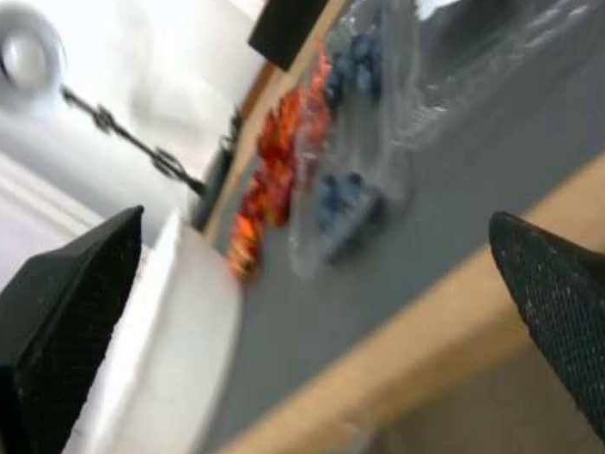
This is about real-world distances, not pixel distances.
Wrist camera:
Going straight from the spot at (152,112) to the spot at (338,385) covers 87.4 centimeters.
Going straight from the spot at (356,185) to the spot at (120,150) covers 94.3 centimeters.
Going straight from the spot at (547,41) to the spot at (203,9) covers 70.6 centimeters.
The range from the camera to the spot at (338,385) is 24.9 centimeters.
